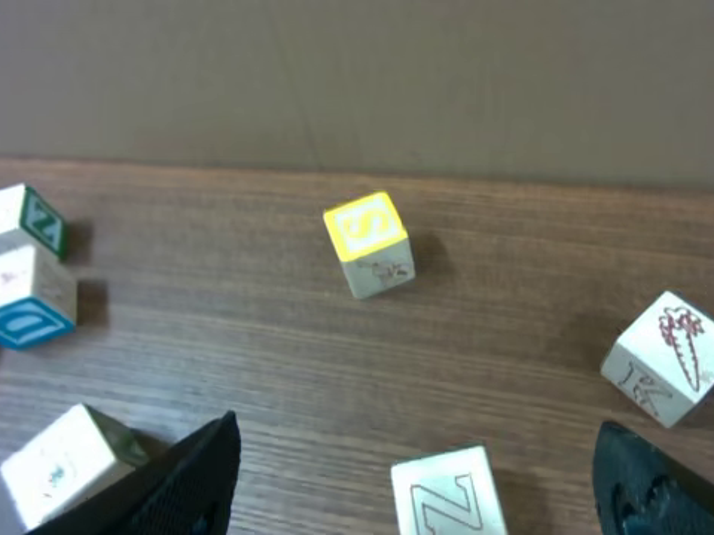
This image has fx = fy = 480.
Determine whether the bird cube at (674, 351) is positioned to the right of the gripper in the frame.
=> yes
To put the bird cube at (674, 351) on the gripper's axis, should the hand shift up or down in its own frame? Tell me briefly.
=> Shift down.
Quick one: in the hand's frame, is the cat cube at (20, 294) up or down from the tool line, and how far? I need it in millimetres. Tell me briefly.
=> It's 24 millimetres down in the gripper's frame.
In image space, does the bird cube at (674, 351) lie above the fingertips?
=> Yes.
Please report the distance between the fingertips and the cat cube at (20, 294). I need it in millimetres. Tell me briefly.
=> The gap is 200 millimetres.
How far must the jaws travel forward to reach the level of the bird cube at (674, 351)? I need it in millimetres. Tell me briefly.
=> About 62 millimetres along the axis.
